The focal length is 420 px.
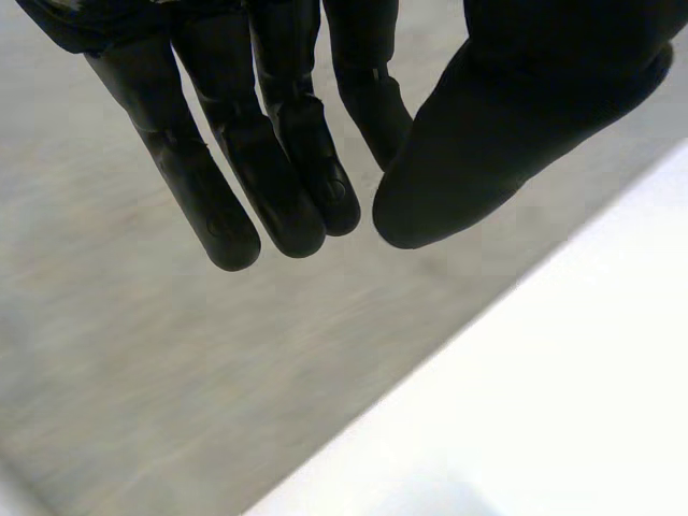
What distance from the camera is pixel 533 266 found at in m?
0.660

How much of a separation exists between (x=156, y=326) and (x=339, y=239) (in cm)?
26.7

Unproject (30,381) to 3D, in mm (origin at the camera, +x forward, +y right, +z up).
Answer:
(515, -387, -147)

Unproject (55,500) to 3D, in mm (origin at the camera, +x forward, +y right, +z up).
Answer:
(524, -363, -299)

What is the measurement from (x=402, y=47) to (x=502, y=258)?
34.7 cm

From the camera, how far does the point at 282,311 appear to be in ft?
1.899

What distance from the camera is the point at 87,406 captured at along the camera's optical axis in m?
0.529

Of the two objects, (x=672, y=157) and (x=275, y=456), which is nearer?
(x=275, y=456)

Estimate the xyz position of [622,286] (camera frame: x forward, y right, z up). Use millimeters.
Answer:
(472, 313, -28)

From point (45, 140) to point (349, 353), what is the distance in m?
0.474

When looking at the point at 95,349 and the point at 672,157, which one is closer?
the point at 95,349

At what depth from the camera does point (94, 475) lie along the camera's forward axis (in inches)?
20.97

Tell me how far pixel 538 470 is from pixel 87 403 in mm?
518

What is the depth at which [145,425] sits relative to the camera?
1.786 feet

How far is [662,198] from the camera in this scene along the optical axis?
59.1 centimetres

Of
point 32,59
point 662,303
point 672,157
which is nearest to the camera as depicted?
point 662,303

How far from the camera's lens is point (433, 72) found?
2.032ft

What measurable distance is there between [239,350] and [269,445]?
5.47 inches

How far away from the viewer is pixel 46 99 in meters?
0.510

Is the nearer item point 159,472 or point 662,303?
point 662,303

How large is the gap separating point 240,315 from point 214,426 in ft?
0.500

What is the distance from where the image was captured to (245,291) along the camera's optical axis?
22.35 inches

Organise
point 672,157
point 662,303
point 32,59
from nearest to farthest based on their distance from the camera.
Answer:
point 662,303, point 32,59, point 672,157
